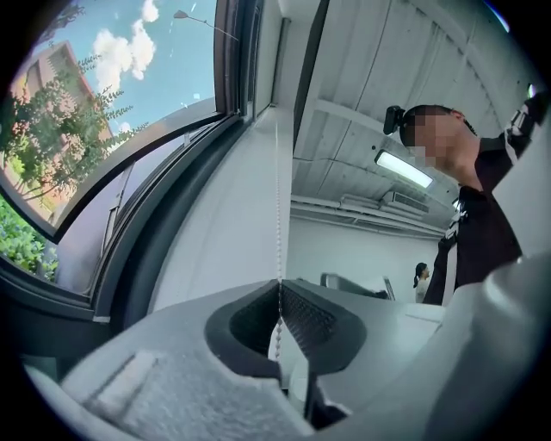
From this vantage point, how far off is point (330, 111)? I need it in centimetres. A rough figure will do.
About 101 centimetres.

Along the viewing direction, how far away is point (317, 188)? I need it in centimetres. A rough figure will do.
I'd say 200 centimetres.

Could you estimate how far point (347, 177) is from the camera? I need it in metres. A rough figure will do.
Estimated at 1.74 metres.

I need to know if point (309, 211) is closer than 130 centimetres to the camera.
No

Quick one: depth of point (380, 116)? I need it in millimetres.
Point (380, 116) sits about 991 millimetres away.

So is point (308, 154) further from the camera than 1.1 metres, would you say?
Yes

